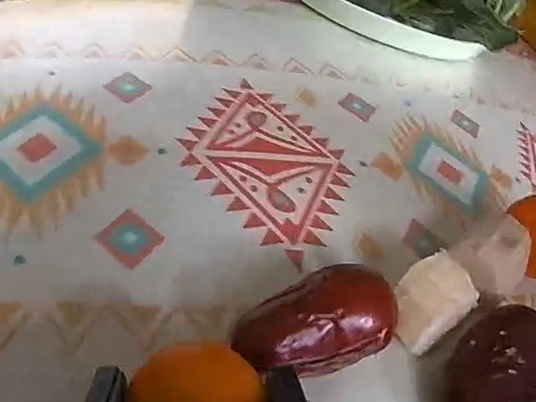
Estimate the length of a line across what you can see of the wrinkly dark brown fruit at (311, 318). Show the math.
Physical span ~ 2.6 cm
Opposite edges: (295, 283), (336, 370)
Apparent span = sqrt((336 - 295)**2 + (370 - 283)**2) = 96 px
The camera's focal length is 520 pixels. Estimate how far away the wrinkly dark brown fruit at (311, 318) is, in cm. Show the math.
Distance = focal length * physical span / apparent span = 520 * 2.6 / 96 = 14.1 cm
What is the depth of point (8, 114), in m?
0.202
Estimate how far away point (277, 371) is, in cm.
11.6
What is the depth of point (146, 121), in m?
0.211
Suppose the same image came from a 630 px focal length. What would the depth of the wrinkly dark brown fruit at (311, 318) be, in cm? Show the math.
Distance = focal length * physical span / apparent span = 630 * 2.6 / 96 = 17.1 cm
